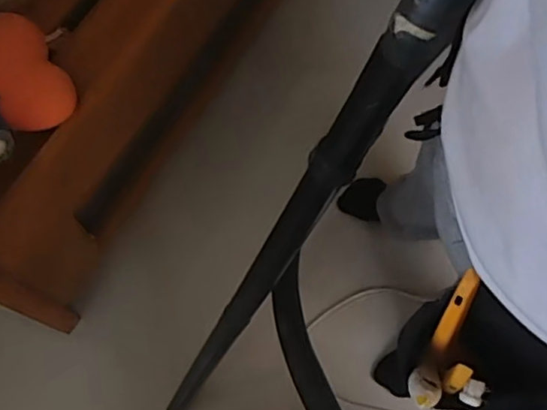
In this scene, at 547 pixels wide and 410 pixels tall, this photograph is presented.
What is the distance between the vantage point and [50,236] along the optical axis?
0.862m

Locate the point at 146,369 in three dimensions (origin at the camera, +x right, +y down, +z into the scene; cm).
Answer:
(-33.2, 43.3, 155.2)

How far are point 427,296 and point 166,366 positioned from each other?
0.815 meters

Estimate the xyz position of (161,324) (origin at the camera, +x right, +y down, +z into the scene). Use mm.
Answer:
(-292, 313, 1549)

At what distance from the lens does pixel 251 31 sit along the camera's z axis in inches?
51.80

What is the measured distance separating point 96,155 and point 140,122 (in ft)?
0.358

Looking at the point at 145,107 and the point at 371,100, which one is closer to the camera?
the point at 371,100

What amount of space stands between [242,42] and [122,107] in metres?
0.487

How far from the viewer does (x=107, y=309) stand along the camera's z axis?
1.422 m

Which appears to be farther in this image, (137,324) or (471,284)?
(137,324)

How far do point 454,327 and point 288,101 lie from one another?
1149mm

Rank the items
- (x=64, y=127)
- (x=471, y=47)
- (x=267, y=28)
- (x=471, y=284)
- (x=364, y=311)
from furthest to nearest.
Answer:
1. (x=267, y=28)
2. (x=364, y=311)
3. (x=64, y=127)
4. (x=471, y=284)
5. (x=471, y=47)

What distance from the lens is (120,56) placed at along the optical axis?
0.832 meters

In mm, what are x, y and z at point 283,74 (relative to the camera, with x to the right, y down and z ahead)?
(24, -314, 1452)

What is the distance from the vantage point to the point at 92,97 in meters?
0.810

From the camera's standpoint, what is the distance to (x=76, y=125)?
0.800 m

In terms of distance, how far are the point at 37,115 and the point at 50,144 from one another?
41 mm

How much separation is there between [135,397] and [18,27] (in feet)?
3.479

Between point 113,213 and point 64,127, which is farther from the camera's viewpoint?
point 113,213

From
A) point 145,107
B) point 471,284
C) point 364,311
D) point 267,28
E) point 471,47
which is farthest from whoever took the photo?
point 267,28

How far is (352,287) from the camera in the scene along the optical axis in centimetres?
109.5

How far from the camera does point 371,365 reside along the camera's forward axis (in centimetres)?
104.8

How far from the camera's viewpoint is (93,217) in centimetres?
100.1
